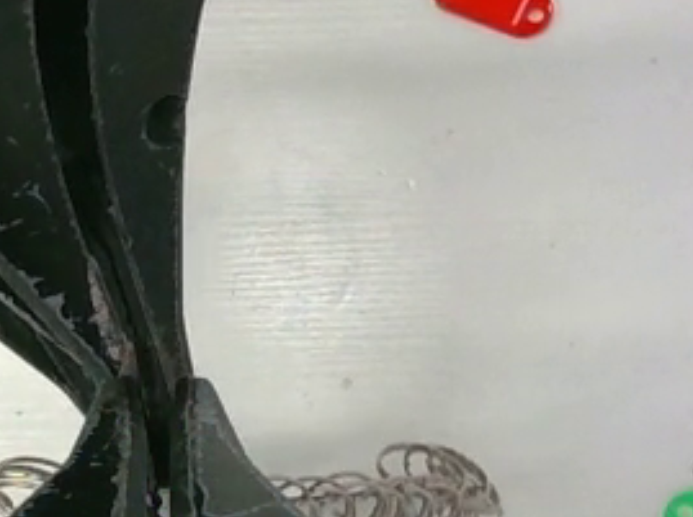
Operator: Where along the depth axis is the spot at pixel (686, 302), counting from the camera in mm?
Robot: 385 mm.
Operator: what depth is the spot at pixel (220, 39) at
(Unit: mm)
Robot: 418 mm.
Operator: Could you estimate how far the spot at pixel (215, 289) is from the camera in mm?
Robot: 389 mm.
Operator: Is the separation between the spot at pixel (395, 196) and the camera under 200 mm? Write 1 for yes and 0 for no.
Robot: 0
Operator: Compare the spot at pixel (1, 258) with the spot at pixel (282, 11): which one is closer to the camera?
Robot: The spot at pixel (1, 258).
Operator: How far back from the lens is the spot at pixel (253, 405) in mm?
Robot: 376 mm.
